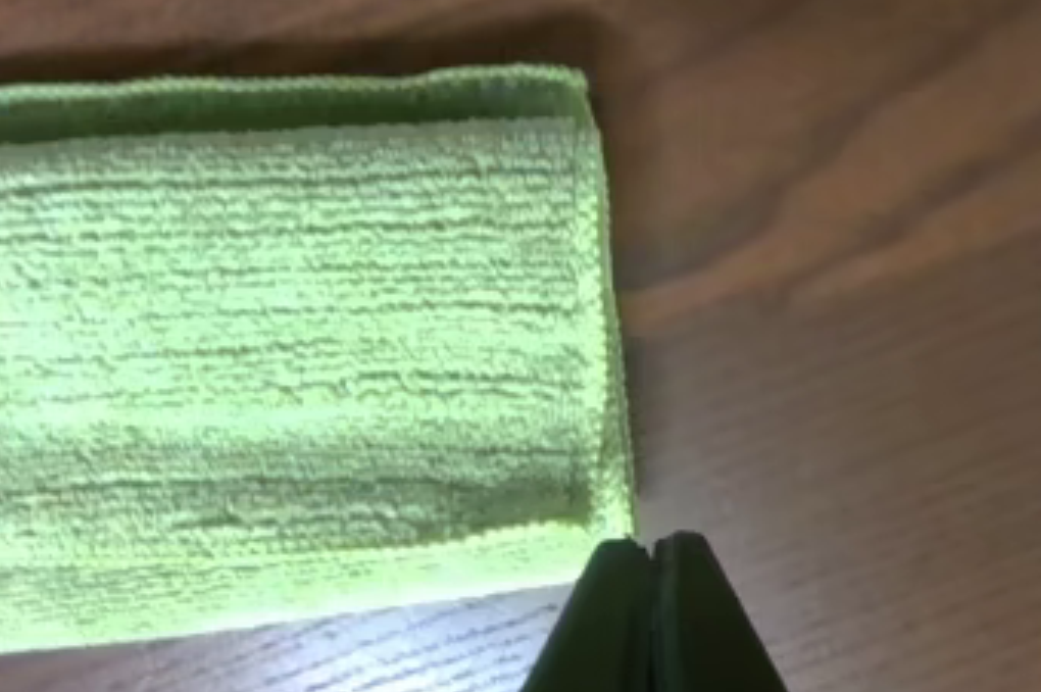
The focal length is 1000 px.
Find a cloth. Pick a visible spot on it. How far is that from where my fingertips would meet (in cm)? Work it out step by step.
Where the fingertips would meet: at (635, 611), depth ≈ 9.5 cm
Cloth: at (145, 347), depth ≈ 19.0 cm
Ahead = object depth - fingertip depth = 19.0 - 9.5 = 9.5 cm
Right of the fingertips ≈ -9.4 cm
Down from the fingertips ≈ -1.5 cm
Total distance = √(ahead² + right² + down²) = √(9.5² + (-9.4)² + (-1.5)²) = 13.4 cm
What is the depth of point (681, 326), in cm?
20.4
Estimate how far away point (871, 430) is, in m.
0.208
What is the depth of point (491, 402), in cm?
19.0
